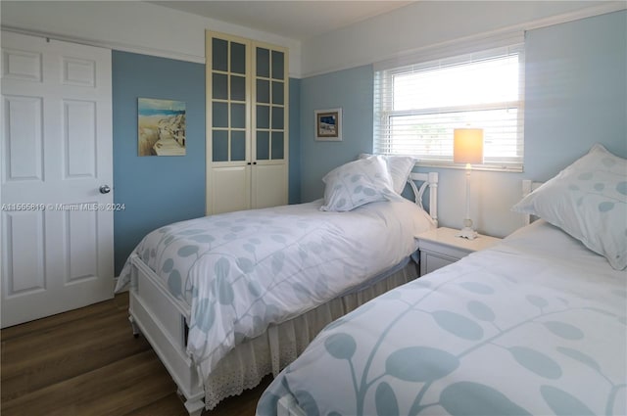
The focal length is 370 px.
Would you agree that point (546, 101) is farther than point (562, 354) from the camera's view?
Yes

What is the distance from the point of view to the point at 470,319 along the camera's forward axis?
105 cm

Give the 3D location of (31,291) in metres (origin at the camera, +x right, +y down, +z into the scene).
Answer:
(-2.10, 0.62, 2.77)

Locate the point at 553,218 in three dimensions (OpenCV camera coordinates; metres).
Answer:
(1.18, 0.05, 1.83)

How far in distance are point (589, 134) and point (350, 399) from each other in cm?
227

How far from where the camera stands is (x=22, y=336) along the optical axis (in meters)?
2.53

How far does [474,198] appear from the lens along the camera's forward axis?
2.85 m

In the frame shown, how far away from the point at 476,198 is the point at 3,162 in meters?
3.41

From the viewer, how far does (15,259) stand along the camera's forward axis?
2684mm

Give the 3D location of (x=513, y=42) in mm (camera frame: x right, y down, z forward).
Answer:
(1374, -1136, 2547)

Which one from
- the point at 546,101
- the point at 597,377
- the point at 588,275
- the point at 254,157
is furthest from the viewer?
the point at 254,157

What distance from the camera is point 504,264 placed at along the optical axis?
5.04 ft

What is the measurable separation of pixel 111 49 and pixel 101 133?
0.70 meters

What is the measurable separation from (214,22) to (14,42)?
164cm

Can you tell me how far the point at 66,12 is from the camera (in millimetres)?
2801

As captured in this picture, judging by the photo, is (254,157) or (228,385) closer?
(228,385)

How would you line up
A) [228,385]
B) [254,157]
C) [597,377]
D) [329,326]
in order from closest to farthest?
[597,377] → [329,326] → [228,385] → [254,157]

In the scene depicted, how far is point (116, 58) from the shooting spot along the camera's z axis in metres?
3.08

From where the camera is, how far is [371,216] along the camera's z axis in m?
2.63

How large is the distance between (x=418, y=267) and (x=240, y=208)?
2.00 metres

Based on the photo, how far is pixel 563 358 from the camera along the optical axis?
858 mm

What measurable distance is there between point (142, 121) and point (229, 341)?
238cm

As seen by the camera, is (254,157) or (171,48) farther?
(254,157)
